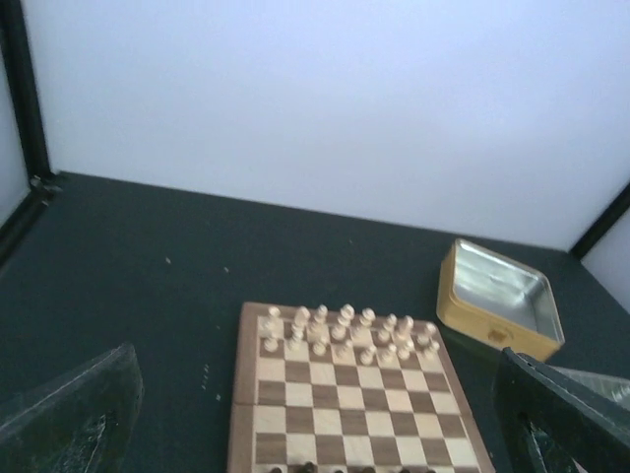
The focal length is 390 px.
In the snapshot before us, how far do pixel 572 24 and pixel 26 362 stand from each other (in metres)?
0.907

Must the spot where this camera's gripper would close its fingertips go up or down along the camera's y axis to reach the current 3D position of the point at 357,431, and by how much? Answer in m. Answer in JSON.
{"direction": "down", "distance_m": 0.174}

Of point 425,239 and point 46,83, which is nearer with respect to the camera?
point 46,83

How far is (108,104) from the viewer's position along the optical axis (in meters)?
0.632

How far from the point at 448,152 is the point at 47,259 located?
0.701 meters

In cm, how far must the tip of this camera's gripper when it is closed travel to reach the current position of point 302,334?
38.1

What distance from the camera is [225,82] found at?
631 mm

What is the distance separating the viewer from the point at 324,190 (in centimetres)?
79.0

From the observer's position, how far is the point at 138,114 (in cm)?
64.9

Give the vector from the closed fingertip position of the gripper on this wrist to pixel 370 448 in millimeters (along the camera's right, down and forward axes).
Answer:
(56, 188, 308)

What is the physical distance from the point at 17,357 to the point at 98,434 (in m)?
0.430

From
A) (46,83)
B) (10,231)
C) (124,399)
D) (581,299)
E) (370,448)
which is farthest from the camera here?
(581,299)

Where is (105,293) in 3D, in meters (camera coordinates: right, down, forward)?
(-0.272, 0.070, 0.495)

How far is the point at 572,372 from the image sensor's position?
562 millimetres

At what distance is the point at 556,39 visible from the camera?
64.7 centimetres

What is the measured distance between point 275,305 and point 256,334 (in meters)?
0.054

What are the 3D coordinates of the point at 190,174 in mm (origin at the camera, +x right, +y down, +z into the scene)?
(-239, -122, 732)

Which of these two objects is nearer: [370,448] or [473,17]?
[370,448]

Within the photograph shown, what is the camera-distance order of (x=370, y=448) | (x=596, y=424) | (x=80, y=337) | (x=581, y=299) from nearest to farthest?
(x=596, y=424), (x=370, y=448), (x=80, y=337), (x=581, y=299)

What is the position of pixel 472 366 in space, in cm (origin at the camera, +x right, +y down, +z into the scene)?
(23.0, 18.7, 56.7)

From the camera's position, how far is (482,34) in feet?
2.063

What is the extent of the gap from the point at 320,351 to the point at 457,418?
18.2 cm

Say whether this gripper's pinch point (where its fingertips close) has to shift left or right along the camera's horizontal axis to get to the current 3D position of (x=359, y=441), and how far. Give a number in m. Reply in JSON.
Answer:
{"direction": "right", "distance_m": 0.045}

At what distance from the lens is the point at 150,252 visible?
1.873 ft

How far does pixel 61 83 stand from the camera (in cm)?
60.2

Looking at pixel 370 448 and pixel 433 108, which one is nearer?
pixel 370 448

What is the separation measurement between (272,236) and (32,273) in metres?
0.345
